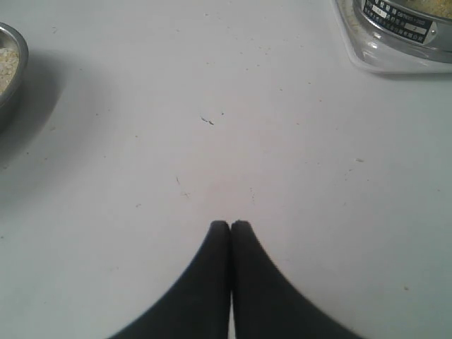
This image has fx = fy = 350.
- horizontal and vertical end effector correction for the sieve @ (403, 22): 7 inches right, 3 inches up.
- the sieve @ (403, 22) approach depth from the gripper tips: 11 inches.
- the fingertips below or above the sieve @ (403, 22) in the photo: Below.
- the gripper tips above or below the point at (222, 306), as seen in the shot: Above.
